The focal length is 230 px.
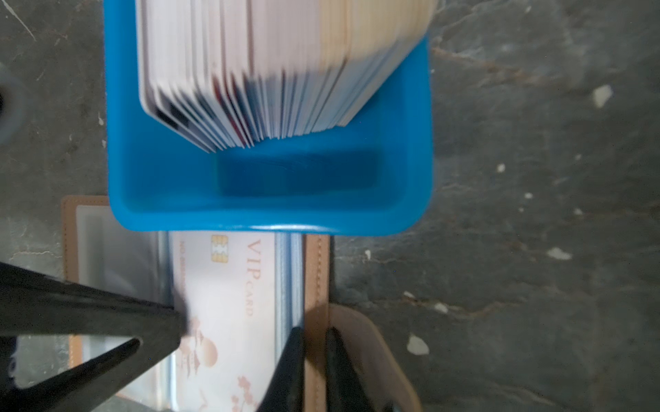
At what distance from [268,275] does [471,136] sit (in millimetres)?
94

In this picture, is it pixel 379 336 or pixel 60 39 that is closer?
pixel 379 336

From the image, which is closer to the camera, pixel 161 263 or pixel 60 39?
pixel 161 263

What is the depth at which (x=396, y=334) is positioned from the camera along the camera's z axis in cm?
9.2

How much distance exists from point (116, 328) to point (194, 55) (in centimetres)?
10.2

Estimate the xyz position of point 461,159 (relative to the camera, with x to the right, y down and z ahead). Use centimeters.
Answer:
(5.2, -1.6, 8.4)

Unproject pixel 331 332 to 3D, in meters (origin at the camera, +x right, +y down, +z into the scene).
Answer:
(0.005, 0.045, 0.088)

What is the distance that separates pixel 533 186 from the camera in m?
0.08

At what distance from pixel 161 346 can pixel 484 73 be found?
0.17 metres

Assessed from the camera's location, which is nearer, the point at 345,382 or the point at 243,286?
the point at 345,382

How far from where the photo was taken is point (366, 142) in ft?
0.30

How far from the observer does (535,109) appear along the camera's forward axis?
0.254ft

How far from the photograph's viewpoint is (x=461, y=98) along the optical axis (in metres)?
0.08

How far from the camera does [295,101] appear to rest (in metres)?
0.06

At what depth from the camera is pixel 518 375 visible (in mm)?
81

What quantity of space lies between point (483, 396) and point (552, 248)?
0.06m

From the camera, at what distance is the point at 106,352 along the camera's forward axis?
0.10 m
